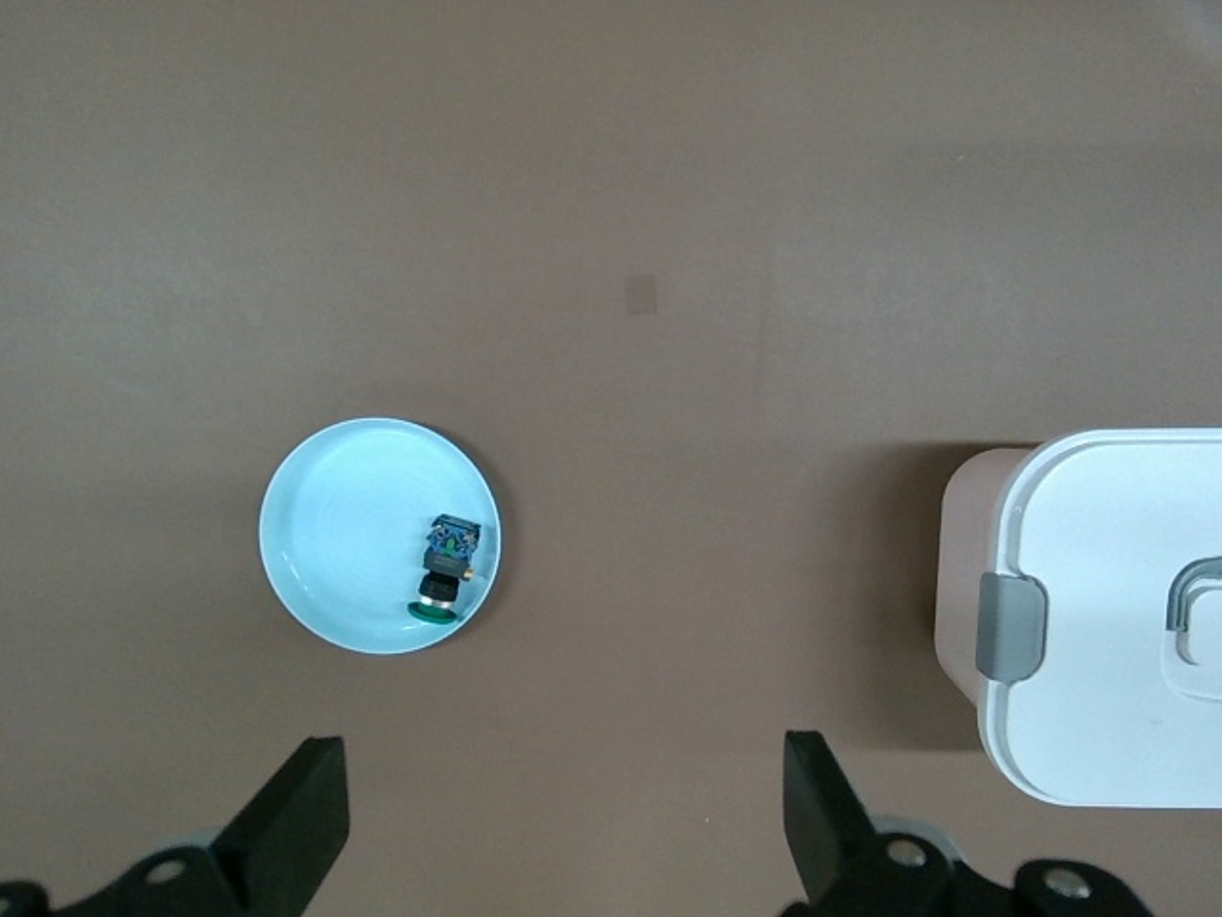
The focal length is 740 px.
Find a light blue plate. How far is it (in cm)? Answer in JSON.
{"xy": [354, 501], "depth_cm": 57.4}
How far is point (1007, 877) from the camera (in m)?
0.612
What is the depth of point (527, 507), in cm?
58.0
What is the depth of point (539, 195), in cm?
55.4
